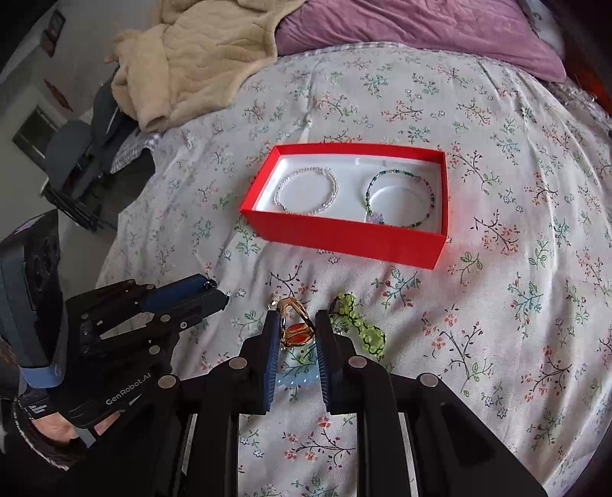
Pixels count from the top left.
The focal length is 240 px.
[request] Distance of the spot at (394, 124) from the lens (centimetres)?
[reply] 26.7 centimetres
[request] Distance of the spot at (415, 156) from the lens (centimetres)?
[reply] 18.8 centimetres
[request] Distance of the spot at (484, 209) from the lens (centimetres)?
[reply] 18.3 centimetres
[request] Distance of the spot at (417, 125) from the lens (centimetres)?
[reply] 25.2 centimetres
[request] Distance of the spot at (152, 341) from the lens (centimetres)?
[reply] 11.6 centimetres
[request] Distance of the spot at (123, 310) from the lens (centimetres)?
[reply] 14.3 centimetres
